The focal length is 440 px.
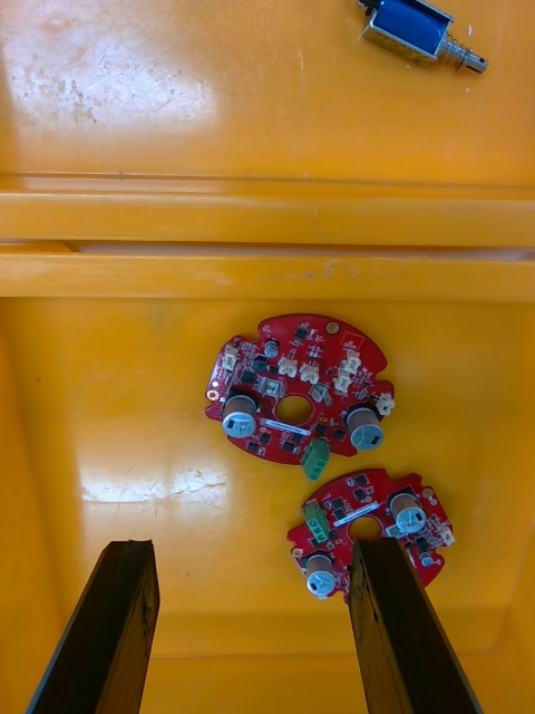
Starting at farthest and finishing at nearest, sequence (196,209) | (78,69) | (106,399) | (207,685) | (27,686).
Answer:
(207,685) > (27,686) > (106,399) > (78,69) > (196,209)

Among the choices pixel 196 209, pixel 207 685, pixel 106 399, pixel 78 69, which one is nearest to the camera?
pixel 196 209

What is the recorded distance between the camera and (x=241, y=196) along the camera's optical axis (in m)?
0.140

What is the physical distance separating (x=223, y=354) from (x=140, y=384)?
49 mm

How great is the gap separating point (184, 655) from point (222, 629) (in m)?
0.037

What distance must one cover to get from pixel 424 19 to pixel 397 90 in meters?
0.025

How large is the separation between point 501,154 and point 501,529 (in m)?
0.217

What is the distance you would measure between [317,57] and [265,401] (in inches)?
6.12

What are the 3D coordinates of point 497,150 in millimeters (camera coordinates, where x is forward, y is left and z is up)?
(193, -107, 88)

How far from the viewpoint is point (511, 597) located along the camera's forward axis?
0.289 meters

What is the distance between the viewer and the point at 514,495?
0.852 ft

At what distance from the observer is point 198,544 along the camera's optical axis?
0.267 metres

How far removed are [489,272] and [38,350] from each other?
20.4 cm

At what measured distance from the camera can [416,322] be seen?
219mm

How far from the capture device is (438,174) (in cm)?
19.6

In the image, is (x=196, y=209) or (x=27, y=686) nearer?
(x=196, y=209)

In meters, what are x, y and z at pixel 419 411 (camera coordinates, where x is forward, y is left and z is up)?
(0.237, -0.088, -0.035)

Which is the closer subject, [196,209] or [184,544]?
[196,209]

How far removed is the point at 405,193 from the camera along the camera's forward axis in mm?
194

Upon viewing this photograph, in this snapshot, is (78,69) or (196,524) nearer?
(78,69)

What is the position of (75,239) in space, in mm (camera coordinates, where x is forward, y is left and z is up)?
(144, 60, 35)

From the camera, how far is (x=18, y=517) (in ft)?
0.774

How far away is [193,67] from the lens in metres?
0.180
